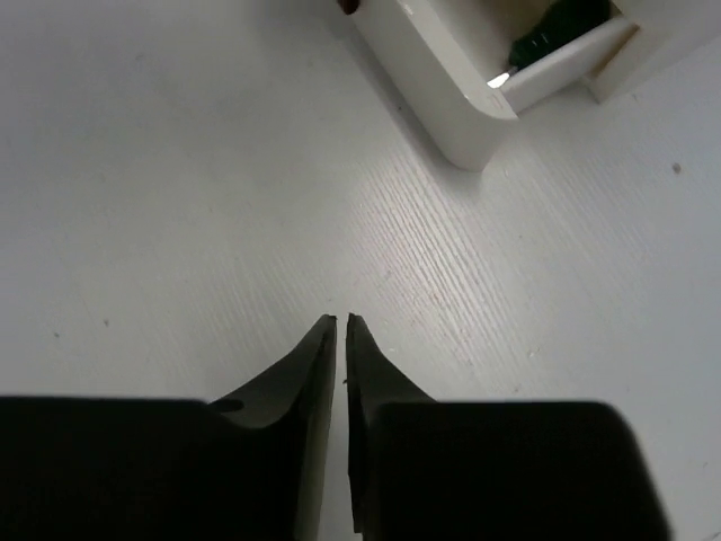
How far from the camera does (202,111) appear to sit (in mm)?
303

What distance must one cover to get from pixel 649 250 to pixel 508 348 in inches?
4.44

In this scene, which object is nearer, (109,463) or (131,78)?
(109,463)

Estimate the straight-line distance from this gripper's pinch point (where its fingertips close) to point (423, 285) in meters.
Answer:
0.14

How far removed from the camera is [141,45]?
1.017 feet

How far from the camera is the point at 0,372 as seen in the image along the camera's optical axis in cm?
28.6

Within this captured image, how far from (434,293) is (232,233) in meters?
0.14

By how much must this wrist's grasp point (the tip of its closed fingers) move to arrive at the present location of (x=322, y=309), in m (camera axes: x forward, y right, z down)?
(0.136, -0.018, 0.004)

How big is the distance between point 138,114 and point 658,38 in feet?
1.05

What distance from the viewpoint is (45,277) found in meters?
0.29

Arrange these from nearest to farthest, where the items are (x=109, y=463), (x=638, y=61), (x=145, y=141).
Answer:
1. (x=109, y=463)
2. (x=638, y=61)
3. (x=145, y=141)

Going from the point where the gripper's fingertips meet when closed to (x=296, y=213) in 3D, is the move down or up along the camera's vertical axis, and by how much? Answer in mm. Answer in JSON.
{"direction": "up", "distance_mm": 59}

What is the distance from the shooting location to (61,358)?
0.29m

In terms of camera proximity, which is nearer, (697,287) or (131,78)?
(697,287)

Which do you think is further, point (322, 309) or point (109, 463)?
point (322, 309)

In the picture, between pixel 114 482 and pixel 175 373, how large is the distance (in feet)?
0.91

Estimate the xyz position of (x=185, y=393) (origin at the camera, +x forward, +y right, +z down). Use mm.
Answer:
(281, -112, 75)

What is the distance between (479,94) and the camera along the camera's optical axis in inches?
8.65

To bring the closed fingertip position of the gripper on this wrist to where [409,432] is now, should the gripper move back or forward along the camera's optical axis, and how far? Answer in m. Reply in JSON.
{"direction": "back", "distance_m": 0.117}

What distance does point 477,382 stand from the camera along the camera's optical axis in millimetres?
277

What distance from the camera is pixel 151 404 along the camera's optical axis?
0.03 meters

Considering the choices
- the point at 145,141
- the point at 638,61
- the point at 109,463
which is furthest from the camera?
the point at 145,141

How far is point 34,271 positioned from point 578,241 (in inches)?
14.25

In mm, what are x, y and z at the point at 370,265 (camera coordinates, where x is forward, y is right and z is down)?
(288, 6, -8)

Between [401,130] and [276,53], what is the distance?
104 mm

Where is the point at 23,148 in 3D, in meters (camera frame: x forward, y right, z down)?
(0.304, -0.235, -0.090)

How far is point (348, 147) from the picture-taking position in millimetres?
297
